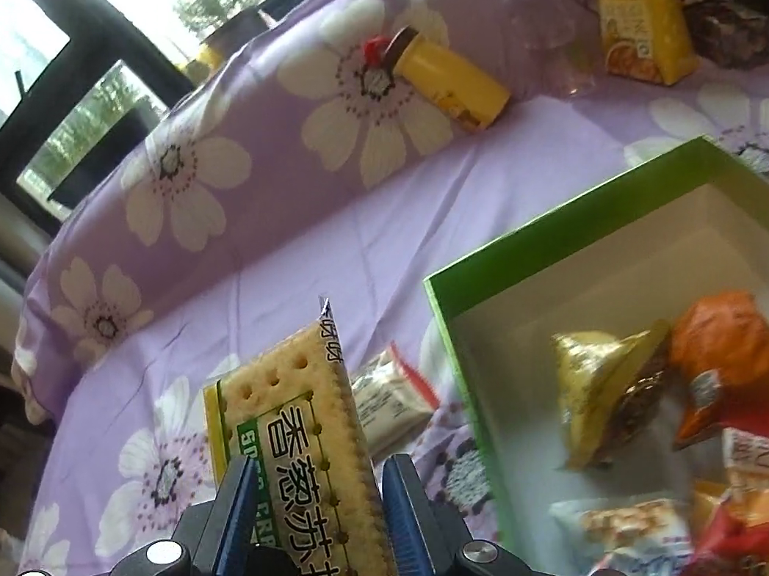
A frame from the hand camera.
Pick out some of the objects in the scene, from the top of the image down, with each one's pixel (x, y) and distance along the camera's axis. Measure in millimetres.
1. yellow bottle: [459, 88], 406 mm
2. gold snack packet: [611, 387], 166 mm

